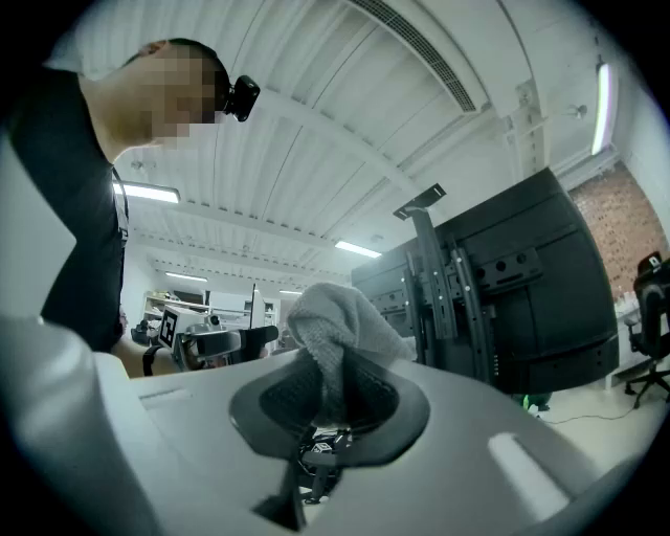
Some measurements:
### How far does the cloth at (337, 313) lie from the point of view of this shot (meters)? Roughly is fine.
It's about 0.10 m away.

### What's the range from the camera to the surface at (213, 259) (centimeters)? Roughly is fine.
299 cm or so.

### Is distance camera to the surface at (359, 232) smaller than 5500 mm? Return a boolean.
true

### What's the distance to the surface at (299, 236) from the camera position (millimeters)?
Close to 2627 mm.

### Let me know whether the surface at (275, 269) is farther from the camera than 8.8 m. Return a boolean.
false

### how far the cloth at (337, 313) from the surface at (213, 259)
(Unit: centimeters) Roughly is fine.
Estimated: 399 cm.

